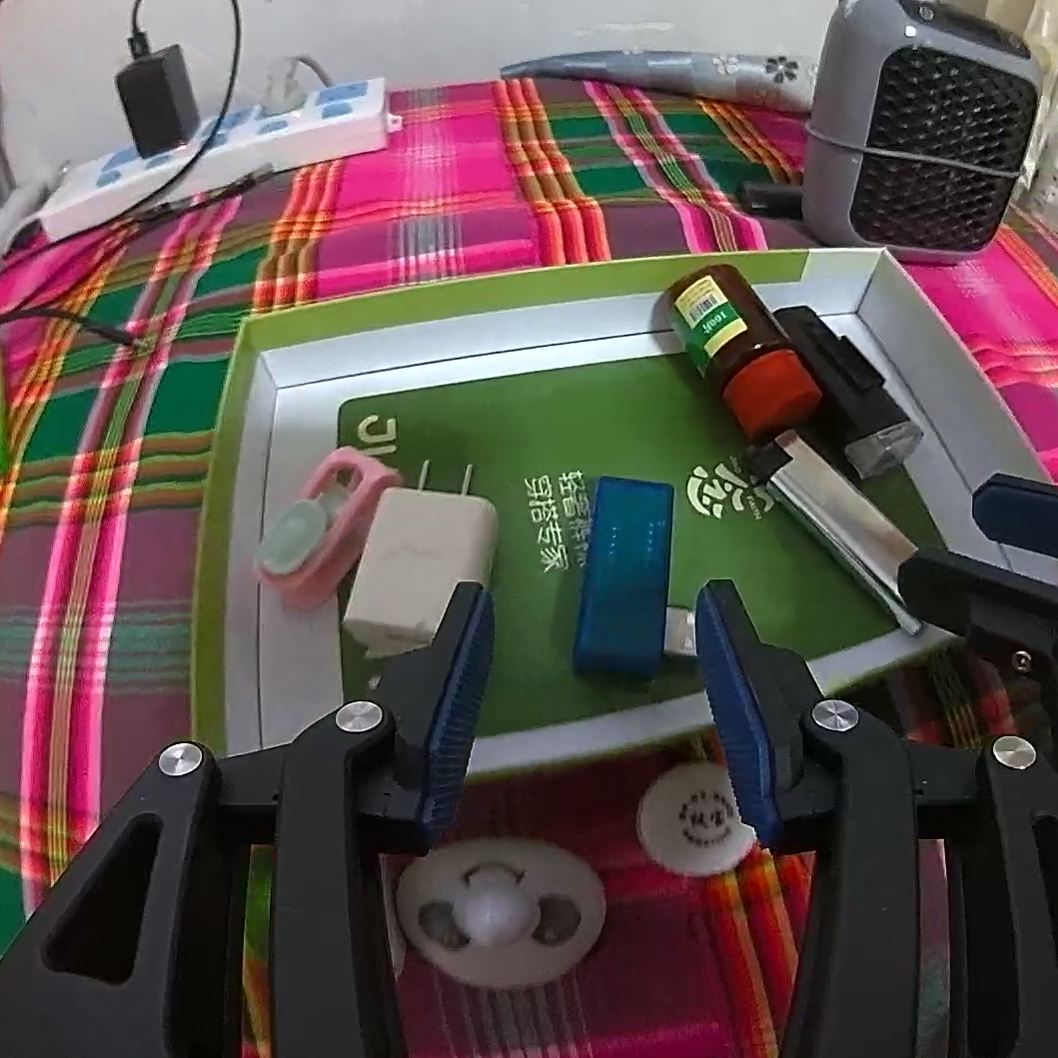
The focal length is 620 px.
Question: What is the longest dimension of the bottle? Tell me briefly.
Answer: Around 60mm, longest side.

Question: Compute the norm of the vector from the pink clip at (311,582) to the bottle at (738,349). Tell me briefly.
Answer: They're about 141mm apart.

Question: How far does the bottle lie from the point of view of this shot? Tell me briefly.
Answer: Roughly 186mm from the viewpoint.

